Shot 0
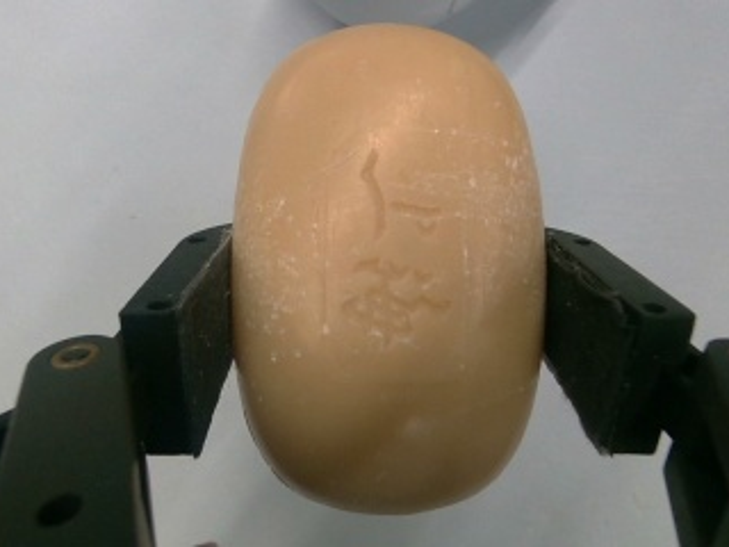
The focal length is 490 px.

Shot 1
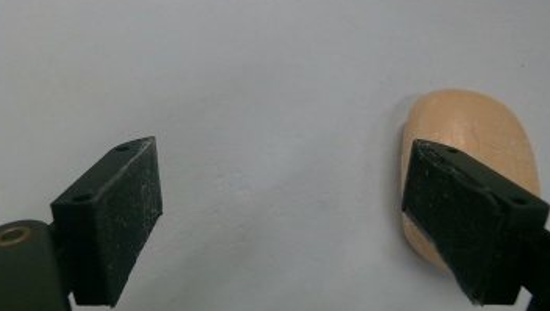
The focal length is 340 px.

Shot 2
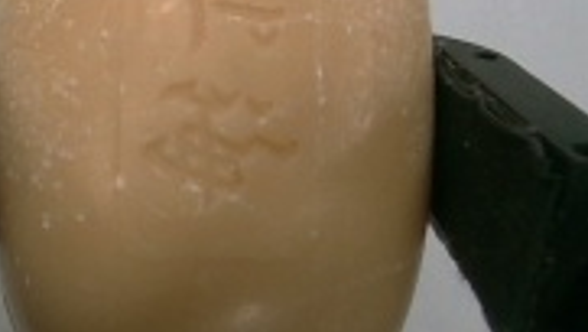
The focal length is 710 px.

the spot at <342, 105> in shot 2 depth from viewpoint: 8.6 centimetres
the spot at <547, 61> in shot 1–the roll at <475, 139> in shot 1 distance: 11.9 centimetres
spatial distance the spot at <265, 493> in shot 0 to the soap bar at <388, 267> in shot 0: 13.0 centimetres
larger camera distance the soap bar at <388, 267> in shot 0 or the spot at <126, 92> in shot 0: the spot at <126, 92> in shot 0
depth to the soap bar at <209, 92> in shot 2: 8.0 centimetres
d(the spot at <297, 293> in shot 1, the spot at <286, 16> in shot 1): 16.6 centimetres
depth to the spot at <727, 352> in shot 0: 7.3 centimetres
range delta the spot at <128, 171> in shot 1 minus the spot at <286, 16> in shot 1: -13.4 centimetres
